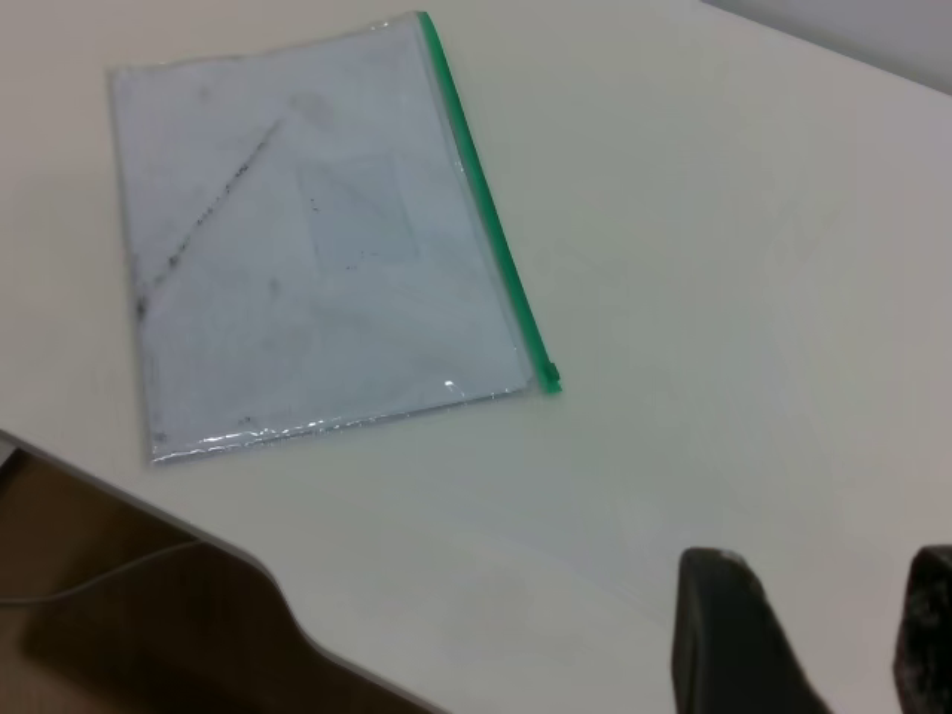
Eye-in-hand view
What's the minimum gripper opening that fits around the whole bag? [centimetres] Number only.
22.7
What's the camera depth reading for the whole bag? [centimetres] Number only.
56.3
